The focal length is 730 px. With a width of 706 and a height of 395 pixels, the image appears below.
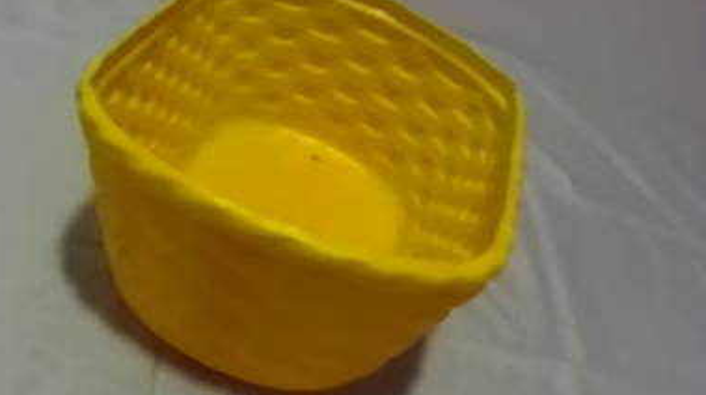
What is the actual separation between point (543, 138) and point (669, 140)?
193 millimetres

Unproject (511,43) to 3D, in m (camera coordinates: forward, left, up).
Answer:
(0.671, -0.152, 0.147)

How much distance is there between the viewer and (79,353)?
11.30 inches

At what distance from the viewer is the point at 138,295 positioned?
0.29 metres

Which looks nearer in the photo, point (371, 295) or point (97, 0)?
point (371, 295)

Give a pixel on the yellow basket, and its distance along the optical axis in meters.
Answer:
(272,308), 0.258 meters

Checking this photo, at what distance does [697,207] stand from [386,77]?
1.123 ft

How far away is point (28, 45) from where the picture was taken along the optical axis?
434mm

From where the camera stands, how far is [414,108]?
0.42 metres

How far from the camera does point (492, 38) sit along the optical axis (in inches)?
26.28

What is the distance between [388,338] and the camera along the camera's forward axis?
27.5 cm

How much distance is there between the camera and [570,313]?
16.69 inches

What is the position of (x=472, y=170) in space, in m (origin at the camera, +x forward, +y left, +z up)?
(0.393, -0.065, 0.015)

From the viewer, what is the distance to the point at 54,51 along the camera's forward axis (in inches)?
17.24

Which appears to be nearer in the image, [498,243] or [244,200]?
[498,243]

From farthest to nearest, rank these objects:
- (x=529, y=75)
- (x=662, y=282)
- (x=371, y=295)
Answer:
(x=529, y=75) → (x=662, y=282) → (x=371, y=295)

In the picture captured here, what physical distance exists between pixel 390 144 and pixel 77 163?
0.18 m

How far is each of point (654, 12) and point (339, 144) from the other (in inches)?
15.73
